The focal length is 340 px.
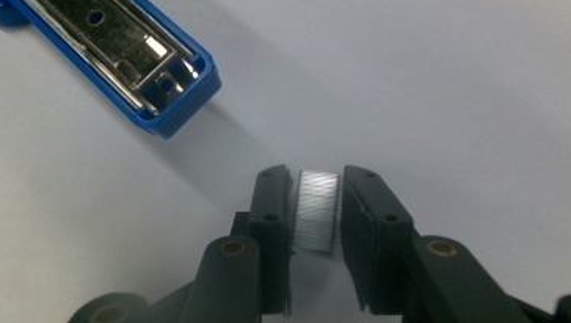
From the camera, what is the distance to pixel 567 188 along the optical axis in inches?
4.37

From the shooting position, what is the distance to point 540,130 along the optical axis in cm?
11.5

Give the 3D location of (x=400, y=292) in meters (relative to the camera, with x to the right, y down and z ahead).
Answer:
(0.024, 0.028, 0.071)

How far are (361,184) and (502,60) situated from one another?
7.9cm

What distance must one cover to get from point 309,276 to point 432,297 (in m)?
0.06

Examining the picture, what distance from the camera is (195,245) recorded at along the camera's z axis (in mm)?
112

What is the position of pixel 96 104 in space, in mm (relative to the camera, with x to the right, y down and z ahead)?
(-67, -20, 122)

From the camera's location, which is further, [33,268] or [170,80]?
[33,268]

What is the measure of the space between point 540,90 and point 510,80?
0.01 metres

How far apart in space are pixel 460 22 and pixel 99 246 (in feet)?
0.48

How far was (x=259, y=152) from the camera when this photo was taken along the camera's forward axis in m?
0.12

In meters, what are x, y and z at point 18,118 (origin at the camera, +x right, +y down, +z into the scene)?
(-0.096, -0.015, 0.122)

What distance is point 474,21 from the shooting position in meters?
0.12

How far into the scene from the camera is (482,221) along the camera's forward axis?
0.361ft

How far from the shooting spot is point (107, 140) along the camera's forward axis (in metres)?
0.12

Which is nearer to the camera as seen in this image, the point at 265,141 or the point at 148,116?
the point at 148,116

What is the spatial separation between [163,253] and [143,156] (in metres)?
0.03

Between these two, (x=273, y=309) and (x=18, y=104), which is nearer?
(x=273, y=309)

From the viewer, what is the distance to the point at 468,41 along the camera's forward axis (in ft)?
0.40

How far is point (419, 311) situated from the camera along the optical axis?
0.204ft

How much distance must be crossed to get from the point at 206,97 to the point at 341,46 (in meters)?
0.06
